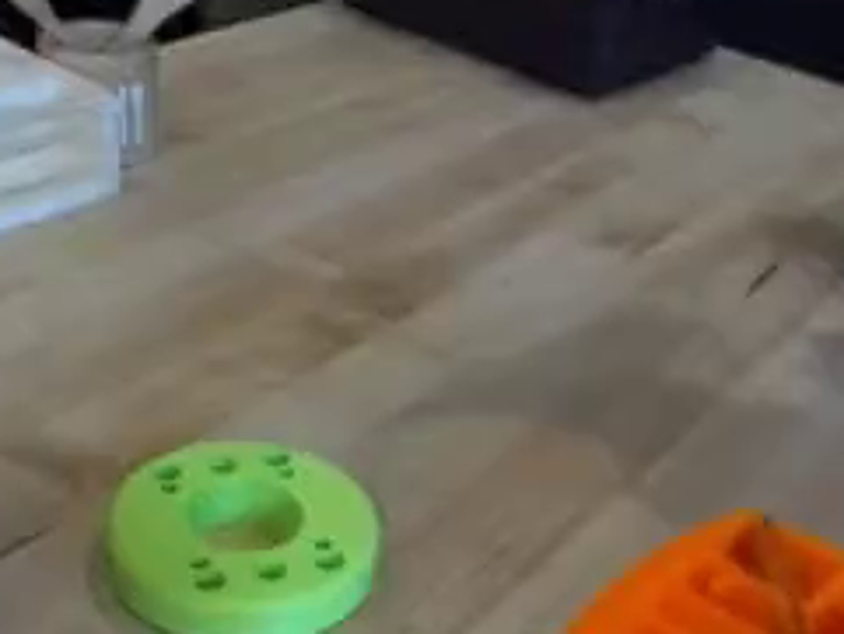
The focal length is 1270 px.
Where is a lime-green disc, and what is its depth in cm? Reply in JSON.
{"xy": [239, 527], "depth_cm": 43.6}
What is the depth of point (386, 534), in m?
0.453
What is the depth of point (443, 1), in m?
0.879
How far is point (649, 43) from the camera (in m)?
0.855
